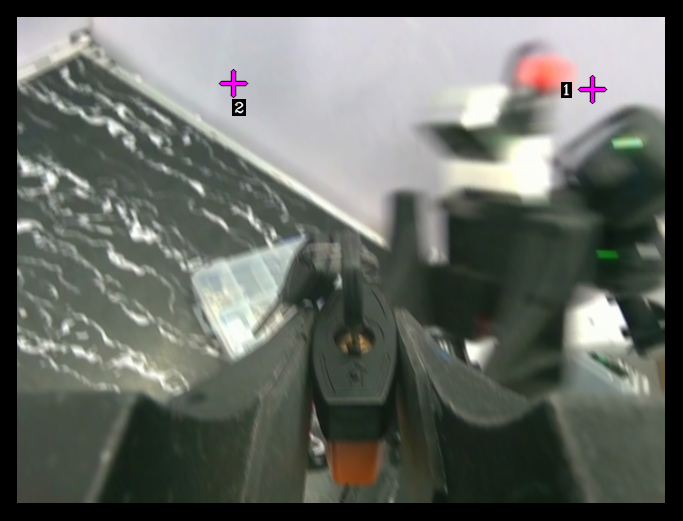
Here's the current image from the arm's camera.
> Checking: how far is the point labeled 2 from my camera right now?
About 76.0 cm.
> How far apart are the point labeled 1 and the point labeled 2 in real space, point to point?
About 55.9 cm.
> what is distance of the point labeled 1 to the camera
About 55.8 cm.
